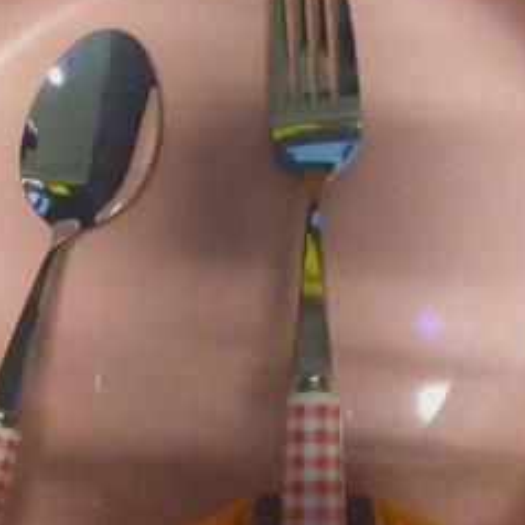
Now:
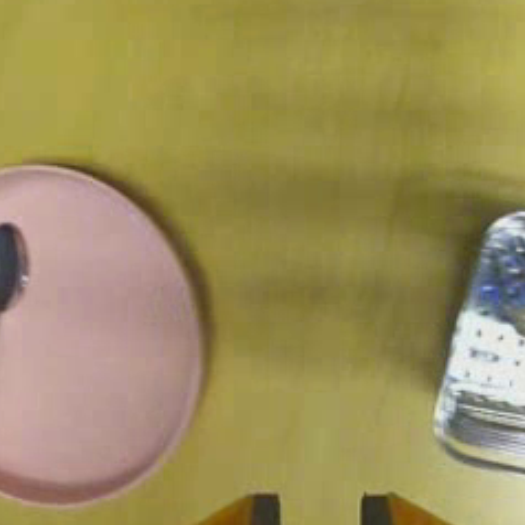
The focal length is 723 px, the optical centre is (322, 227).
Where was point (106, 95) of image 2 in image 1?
out of view
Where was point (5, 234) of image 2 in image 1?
[106, 53]
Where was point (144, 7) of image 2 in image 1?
out of view
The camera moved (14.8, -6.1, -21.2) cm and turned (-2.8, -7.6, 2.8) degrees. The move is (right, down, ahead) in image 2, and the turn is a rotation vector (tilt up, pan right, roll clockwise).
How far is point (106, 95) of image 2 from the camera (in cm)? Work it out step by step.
In image 1: out of view, so can't triangulate
Depth ≈ 39.7 cm
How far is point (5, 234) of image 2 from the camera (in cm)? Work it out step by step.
In image 1: (106, 53)
Lens distortion: too large to triangulate
Depth ≈ 38.7 cm
